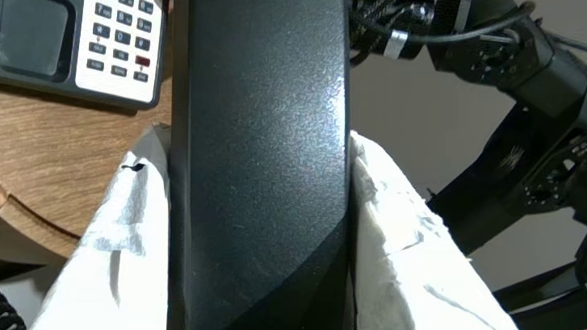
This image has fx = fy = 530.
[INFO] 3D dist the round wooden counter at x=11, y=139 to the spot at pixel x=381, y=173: 13.2 inches
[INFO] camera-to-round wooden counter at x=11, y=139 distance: 13.7 inches
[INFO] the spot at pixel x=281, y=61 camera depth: 3.9 inches
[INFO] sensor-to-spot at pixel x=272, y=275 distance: 3.7 inches
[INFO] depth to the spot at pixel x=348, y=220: 3.9 inches
